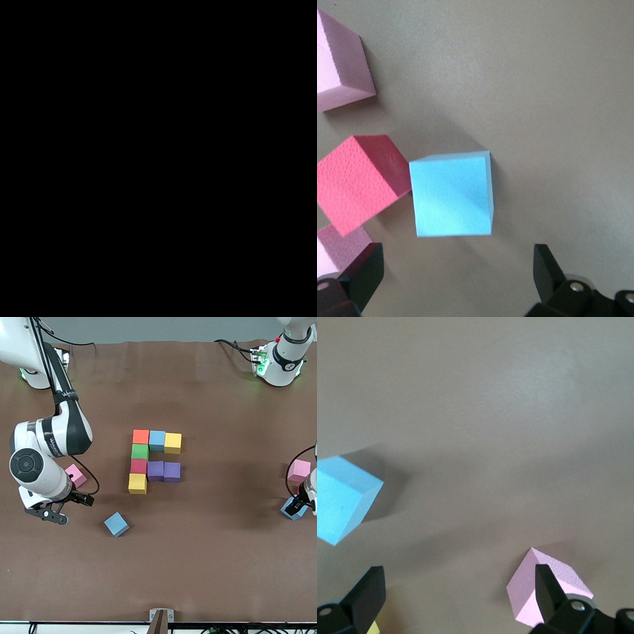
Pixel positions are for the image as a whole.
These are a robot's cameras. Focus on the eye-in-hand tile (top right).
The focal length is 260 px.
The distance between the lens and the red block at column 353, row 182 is 0.200 m.
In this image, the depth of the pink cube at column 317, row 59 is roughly 0.194 m.
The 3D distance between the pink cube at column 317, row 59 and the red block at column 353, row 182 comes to 0.097 m.
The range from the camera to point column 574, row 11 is 0.228 m.
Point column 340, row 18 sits 0.247 m from the camera.
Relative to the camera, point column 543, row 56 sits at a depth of 0.235 m.
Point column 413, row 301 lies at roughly 0.273 m from the camera.
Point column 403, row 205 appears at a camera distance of 0.263 m.
